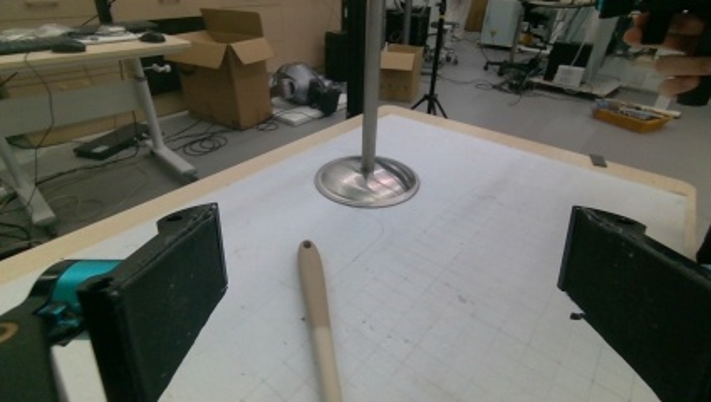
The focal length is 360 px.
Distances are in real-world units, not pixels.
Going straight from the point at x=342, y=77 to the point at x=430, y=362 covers 3040mm.
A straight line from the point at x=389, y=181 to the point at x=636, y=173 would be 433mm long.
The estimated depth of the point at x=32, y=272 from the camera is 353mm.
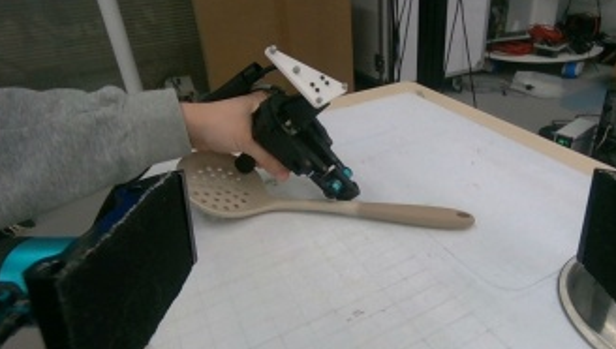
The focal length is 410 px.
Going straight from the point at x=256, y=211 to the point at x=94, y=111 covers 184mm.
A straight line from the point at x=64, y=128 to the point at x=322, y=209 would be 252mm long.
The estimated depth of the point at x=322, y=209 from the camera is 451mm.
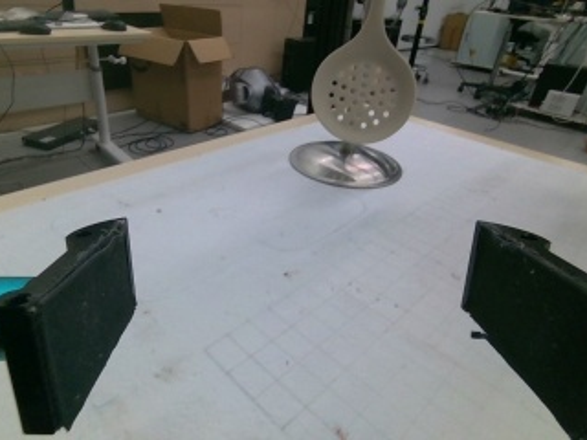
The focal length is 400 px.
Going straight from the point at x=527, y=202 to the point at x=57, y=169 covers 1879mm.
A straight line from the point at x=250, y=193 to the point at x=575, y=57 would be 3832mm long.
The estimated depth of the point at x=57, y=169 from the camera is 1756mm.
